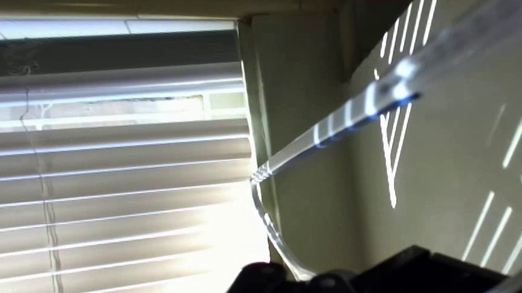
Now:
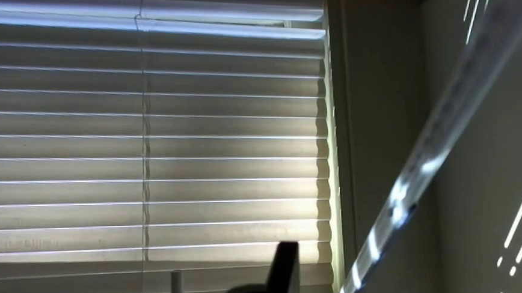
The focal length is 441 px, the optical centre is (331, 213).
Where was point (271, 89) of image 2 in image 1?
[188, 178]
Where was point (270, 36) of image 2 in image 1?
[186, 119]
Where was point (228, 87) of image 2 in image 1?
[140, 181]
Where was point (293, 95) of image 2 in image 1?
[213, 181]
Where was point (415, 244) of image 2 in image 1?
out of view
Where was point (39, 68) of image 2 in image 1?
out of view
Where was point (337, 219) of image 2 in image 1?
out of view
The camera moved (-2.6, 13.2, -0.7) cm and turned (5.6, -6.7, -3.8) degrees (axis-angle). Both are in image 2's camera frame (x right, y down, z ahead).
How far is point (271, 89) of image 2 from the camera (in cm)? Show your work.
Match in image 1: (188, 178)
Lens distortion: small
Corrected for the turn = (188, 178) rotated by (-5.6, 6.7, 3.8) degrees = (245, 214)
Disparity in y = 214 - 89 = 125 px
Pixels from centre = 214 - 213 = 1 px
Depth = (focal length * move down - pixels from centre * move ahead) / disparity = (441 * 13.2 - 1 * (-0.7)) / 125 = (5821.2 - (-0.7)) / 125 = 5821.9 / 125 = 46.6 cm
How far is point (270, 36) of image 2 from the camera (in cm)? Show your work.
Match in image 1: (186, 119)
Lens distortion: small
Corrected for the turn = (186, 119) rotated by (-5.6, 6.7, 3.8) degrees = (248, 158)
Disparity in y = 158 - 36 = 122 px
Pixels from centre = 158 - 213 = -55 px
Depth = (focal length * move down - pixels from centre * move ahead) / disparity = (441 * 13.2 - (-55) * (-0.7)) / 122 = (5821.2 - 38.5) / 122 = 5782.7 / 122 = 47.4 cm
